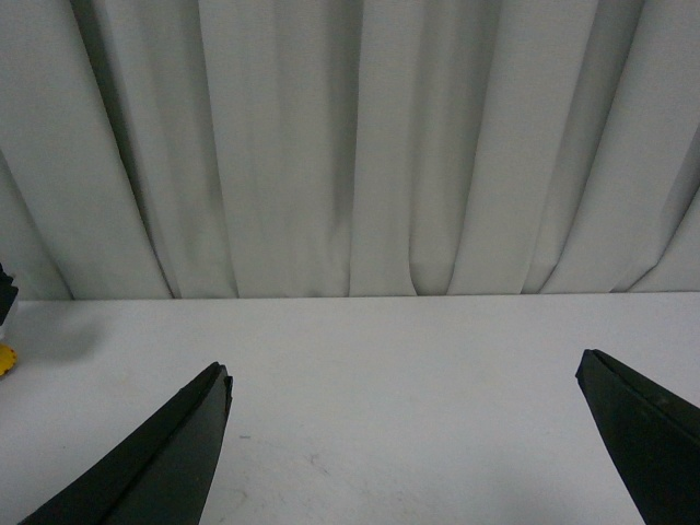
### Roughly how far is the spot at pixel (x=610, y=406) from the yellow toy at (x=7, y=358) in the actual scene (m)? No need to be exact. Number only.
0.58

### Tell me the distance from the camera to the spot at pixel (x=582, y=56). Give it in m. No need to be exact. Number only.
0.39

### What's the depth of the yellow toy at (x=7, y=358) in this frame (m)? No need to be exact. Number only.
0.47

### Estimate the distance from the camera to the spot at pixel (x=521, y=191). Give it in m. No need to be exact. Number only.
0.47

### Under 0.2 m from the camera, the spot at pixel (x=378, y=93)?
Nope

